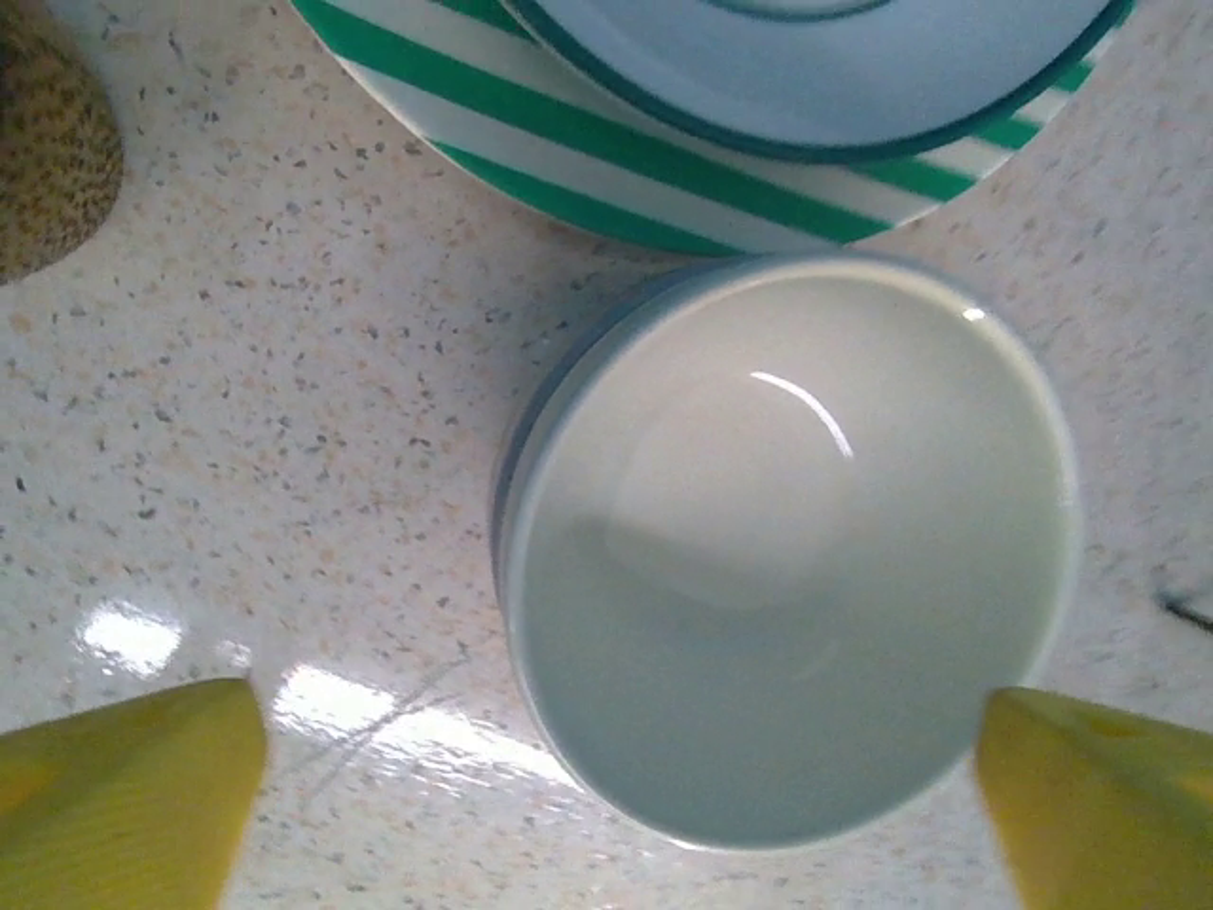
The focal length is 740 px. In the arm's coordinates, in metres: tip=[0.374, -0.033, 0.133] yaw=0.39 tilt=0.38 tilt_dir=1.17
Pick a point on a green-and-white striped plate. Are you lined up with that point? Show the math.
Green-and-white striped plate: at (452, 67)
Spot straight below the gripper: (555, 601)
Offset right in the picture ≈ -0.009 m
Offset up in the picture ≈ 0.103 m
Picture right, in the arm's axes = (cos(yaw), sin(yaw)) = (cos(0.39), sin(0.39)) = (0.925, 0.380)
Picture up, in the arm's axes = (-sin(yaw), cos(yaw)) = (-0.380, 0.925)
Move = offset right × picture right + offset up × picture up = -0.009 × (0.925, 0.380) + 0.103 × (-0.380, 0.925) = (-0.047, 0.092) m
Goal = tip + move = (0.374, -0.033) + (-0.047, 0.092) = (0.327, 0.059) m
Length of the move = √((-0.047)² + 0.092²) = 0.103 m
Lined up (within 0.02 m)? 0.103 ≥ 0.02, so no
